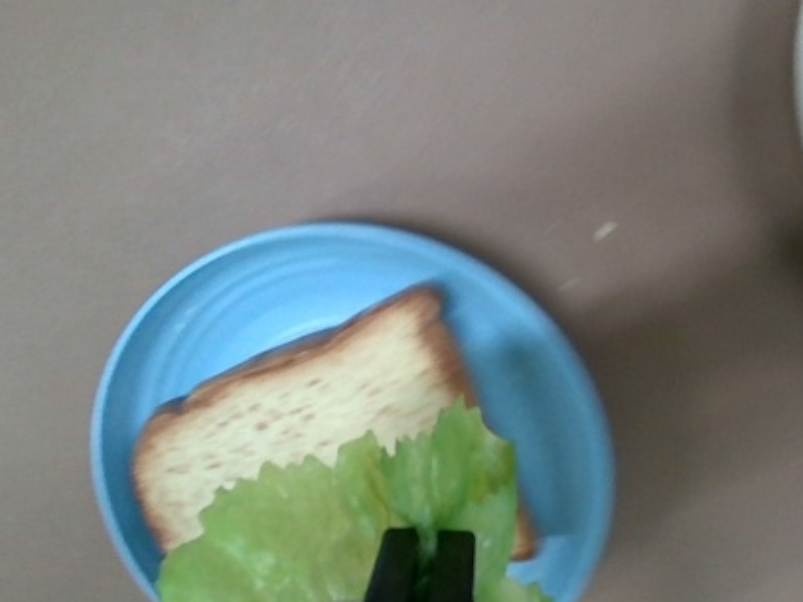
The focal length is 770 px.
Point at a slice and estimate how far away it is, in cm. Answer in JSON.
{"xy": [292, 413], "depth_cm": 28.4}
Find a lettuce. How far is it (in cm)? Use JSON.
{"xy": [279, 545], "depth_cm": 16.1}
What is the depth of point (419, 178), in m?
0.286
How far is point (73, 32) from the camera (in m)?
0.283
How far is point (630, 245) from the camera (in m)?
0.285
